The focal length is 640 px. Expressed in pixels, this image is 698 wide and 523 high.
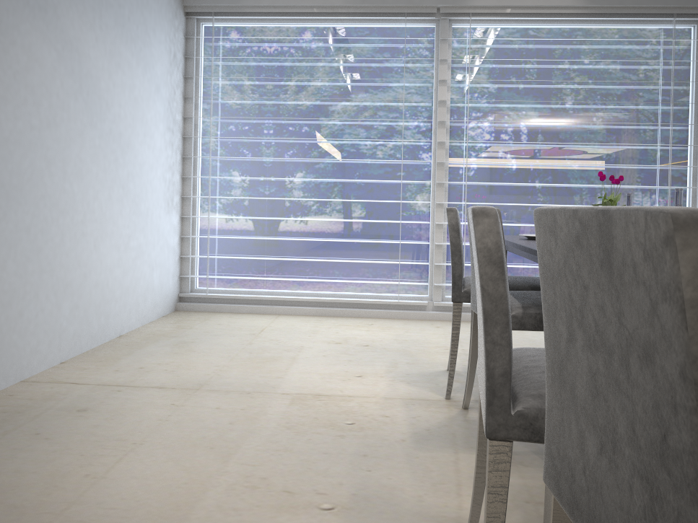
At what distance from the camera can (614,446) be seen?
65cm

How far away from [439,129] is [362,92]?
606 mm

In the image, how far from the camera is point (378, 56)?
4.38 metres

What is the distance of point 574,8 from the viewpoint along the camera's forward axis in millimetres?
4127

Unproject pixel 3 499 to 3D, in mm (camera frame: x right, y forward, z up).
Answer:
(-861, 1653, -592)

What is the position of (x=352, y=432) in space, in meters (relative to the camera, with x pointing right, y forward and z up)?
(0.01, 2.18, -0.57)

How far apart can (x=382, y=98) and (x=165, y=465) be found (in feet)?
10.3

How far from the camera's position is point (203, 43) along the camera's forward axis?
14.7ft

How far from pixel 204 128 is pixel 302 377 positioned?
7.82 ft

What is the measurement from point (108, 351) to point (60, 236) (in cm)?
66

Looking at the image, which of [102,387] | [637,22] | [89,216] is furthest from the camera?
[637,22]

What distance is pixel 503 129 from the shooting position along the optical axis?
436 centimetres

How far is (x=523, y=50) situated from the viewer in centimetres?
430

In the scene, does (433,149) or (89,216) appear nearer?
(89,216)

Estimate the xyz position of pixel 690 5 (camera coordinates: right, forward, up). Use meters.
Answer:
(2.23, 4.03, 1.67)

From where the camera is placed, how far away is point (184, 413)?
7.64 ft

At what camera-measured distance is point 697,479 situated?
499 millimetres

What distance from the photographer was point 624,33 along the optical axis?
13.9 ft

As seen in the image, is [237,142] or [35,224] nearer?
[35,224]

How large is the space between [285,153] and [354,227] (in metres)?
0.72

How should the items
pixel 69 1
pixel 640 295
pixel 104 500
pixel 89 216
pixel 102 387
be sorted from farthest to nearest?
pixel 89 216
pixel 69 1
pixel 102 387
pixel 104 500
pixel 640 295

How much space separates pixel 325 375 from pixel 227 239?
77.7 inches

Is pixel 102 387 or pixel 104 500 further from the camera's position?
pixel 102 387
